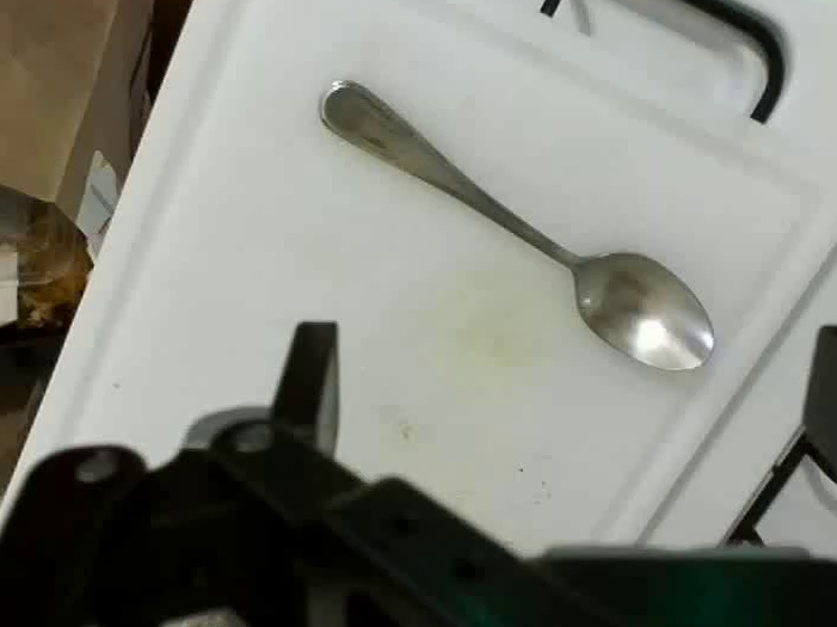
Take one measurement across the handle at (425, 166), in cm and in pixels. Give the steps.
True size ≈ 10.5 cm
Edges: (326, 93), (526, 242)
Size in the image = √((526 - 326)² + (242 - 93)²) = 249 px
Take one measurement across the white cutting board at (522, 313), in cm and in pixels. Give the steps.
True size ≈ 28.5 cm
Edges: (133, 167), (733, 393)
Size in the image = √((733 - 133)² + (393 - 167)²) = 641 px
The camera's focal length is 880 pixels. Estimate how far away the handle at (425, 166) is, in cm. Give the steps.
Distance = focal length · true size / size in the image = 880 · 10.5 / 249 = 37.1 cm
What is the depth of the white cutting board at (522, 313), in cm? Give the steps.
Distance = focal length · true size / size in the image = 880 · 28.5 / 641 = 39.1 cm
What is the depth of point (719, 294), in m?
0.382
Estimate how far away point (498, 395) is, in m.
0.400
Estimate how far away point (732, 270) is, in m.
0.379
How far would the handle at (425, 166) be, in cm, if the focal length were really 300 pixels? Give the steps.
Distance = focal length · true size / size in the image = 300 · 10.5 / 249 = 12.7 cm
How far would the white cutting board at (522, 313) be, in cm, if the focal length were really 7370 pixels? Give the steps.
Distance = focal length · true size / size in the image = 7370 · 28.5 / 641 = 327.7 cm
